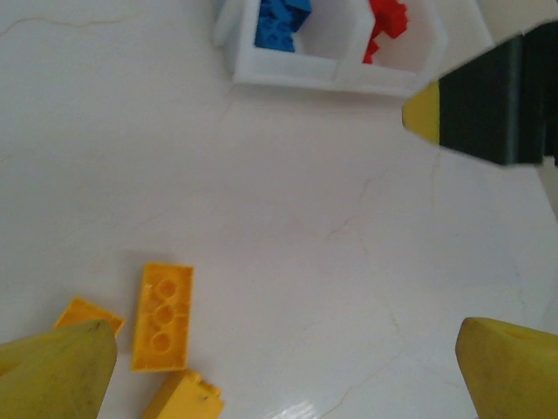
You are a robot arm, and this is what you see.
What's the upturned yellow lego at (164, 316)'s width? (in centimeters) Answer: 3.2 cm
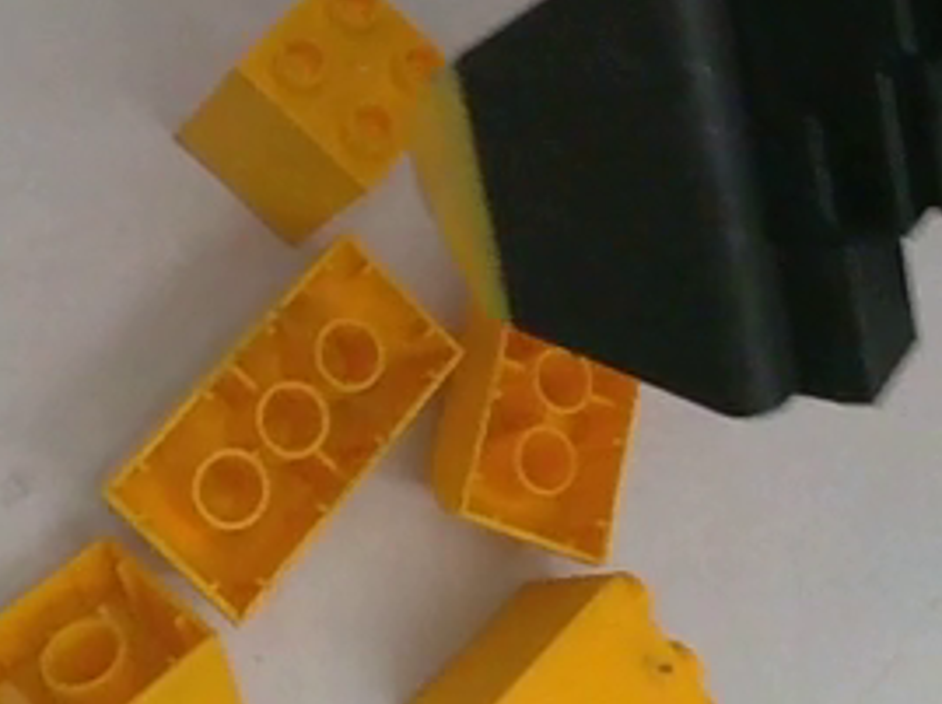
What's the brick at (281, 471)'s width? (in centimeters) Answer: 3.1 cm
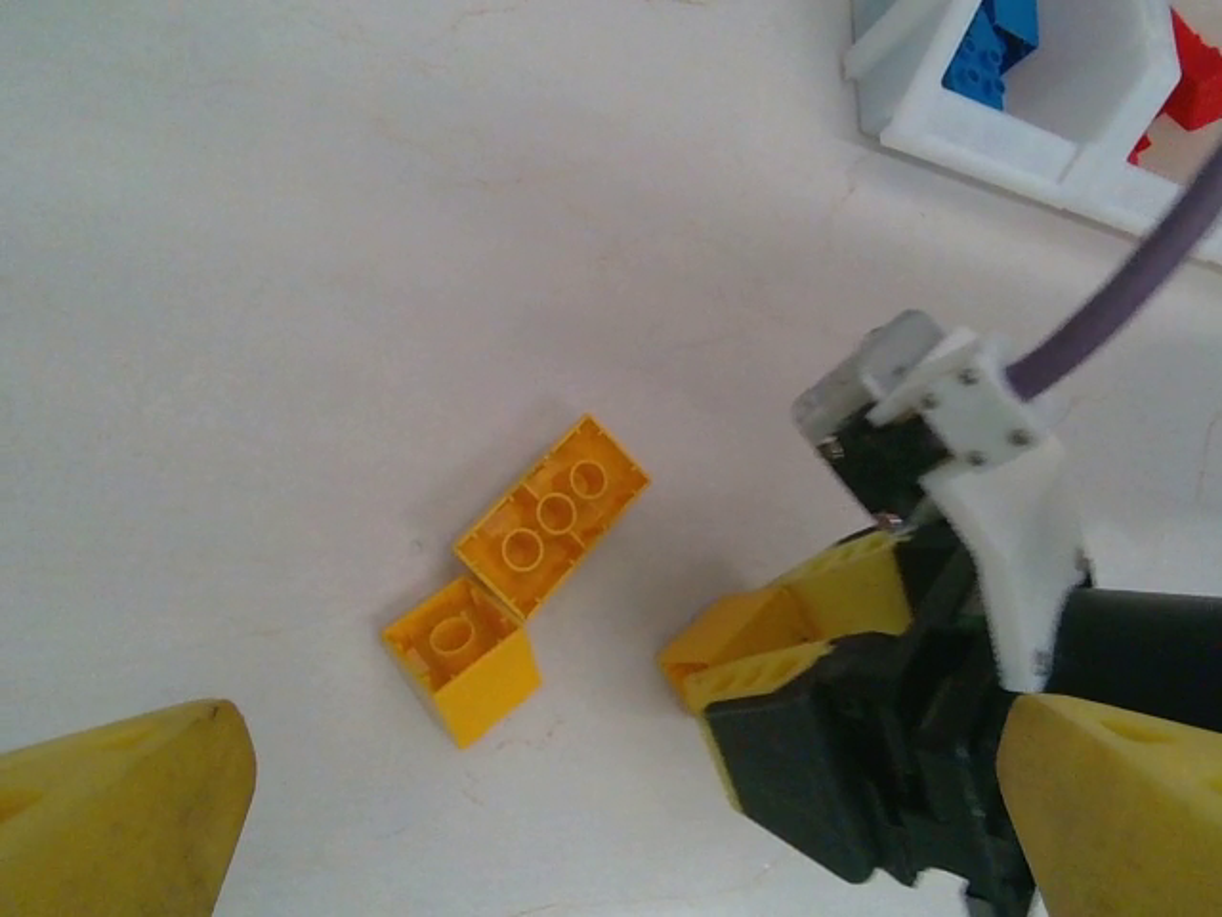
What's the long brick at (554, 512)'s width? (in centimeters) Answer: 3.0 cm
